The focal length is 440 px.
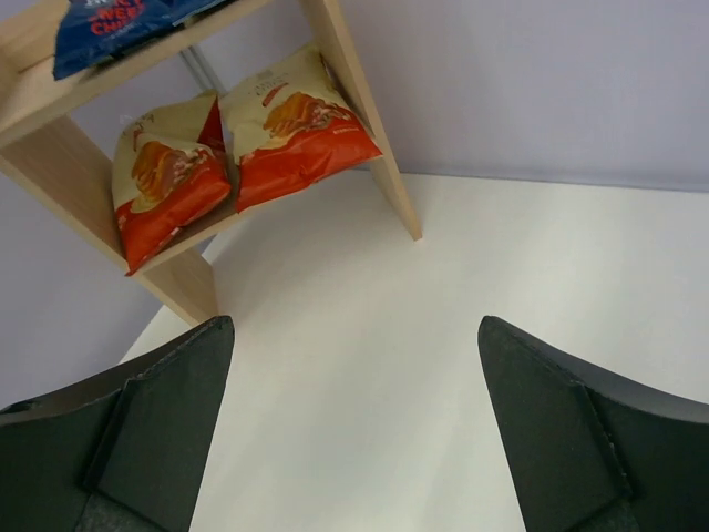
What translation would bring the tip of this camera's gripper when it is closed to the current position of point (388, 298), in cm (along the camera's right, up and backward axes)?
(4.7, -2.4, -52.5)

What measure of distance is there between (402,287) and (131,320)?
55.3 centimetres

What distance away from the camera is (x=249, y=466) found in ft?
1.919

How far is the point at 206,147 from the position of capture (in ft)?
1.947

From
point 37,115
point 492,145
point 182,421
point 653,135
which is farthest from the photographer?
point 492,145

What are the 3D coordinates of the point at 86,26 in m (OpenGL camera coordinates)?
(-0.281, 0.253, -0.443)

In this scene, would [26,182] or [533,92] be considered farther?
[533,92]

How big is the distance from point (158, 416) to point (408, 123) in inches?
28.73

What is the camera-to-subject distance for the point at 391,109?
2.443ft

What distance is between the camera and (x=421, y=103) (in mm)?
706

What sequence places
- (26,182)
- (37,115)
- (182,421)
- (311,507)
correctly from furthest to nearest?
(311,507) > (26,182) > (37,115) > (182,421)

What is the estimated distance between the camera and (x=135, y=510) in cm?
8.6

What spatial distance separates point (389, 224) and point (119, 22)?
18.88 inches

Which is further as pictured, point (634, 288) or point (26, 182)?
point (634, 288)

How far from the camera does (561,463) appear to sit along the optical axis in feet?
0.297

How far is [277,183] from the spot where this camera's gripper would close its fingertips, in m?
0.422

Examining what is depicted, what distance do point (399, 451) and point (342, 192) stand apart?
0.519m

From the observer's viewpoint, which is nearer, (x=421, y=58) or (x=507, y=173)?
(x=421, y=58)

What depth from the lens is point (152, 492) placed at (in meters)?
0.092

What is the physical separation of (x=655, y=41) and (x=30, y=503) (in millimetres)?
650

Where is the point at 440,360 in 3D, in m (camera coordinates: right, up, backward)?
(0.109, -0.121, -0.582)

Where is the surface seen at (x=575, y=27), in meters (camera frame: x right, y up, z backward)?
(0.260, 0.292, -0.515)

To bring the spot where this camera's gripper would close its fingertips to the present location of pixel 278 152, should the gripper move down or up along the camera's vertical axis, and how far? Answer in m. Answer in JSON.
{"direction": "up", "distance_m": 0.171}

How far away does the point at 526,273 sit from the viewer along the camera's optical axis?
61.7 cm

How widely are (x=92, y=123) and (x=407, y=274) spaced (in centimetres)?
59.7

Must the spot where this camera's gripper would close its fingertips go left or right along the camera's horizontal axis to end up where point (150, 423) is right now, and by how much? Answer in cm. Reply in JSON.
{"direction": "left", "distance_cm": 4.3}

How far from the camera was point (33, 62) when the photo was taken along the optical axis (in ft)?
1.788
